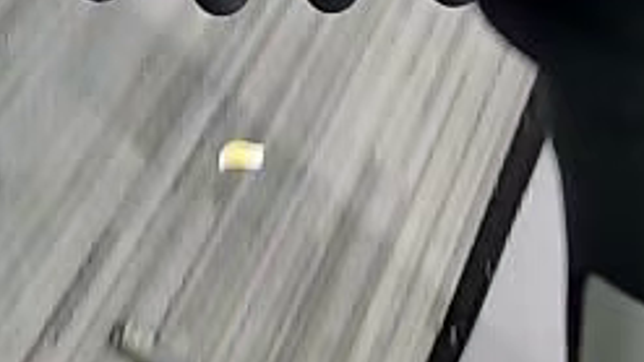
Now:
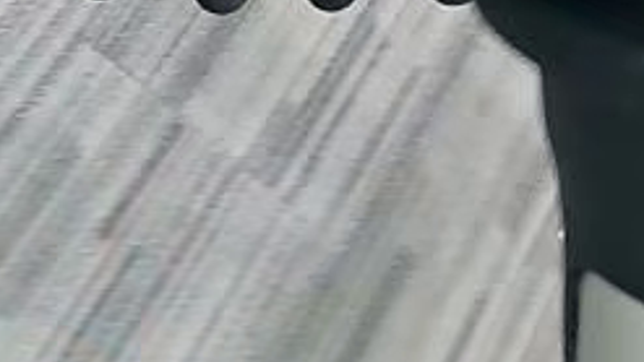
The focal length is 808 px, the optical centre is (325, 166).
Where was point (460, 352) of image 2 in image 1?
[73, 301]
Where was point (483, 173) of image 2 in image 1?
[105, 79]
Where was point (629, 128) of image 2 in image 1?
on the gripper
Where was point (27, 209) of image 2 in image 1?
out of view
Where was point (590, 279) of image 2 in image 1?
on the gripper
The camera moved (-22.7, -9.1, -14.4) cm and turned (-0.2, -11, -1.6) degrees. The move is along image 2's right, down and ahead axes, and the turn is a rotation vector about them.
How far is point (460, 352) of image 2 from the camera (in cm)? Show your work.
Match in image 1: (73, 301)
Lens distortion: small
With the camera's turn undone = (73, 301) rotated by (0.2, 11, 1.6) degrees = (232, 288)
Disparity in x = 232 - 460 = -228 px
Pixels from centre = 232 - 325 = -93 px
Depth = (focal length * move right - pixels from centre * move ahead) / disparity = (808 * (-22.7) - (-93) * (-14.4)) / (-228) = (-18341.6 - 1339.2) / (-228) = -19680.8 / (-228) = 86.3 cm
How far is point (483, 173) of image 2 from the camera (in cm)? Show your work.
Match in image 1: (105, 79)
Lens distortion: small
With the camera's turn undone = (105, 79) rotated by (0.2, 11, 1.6) degrees = (268, 75)
Disparity in x = 268 - 483 = -215 px
Pixels from centre = 268 - 325 = -57 px
Depth = (focal length * move right - pixels from centre * move ahead) / disparity = (808 * (-22.7) - (-57) * (-14.4)) / (-215) = (-18341.6 - 820.8) / (-215) = -19162.4 / (-215) = 89.1 cm
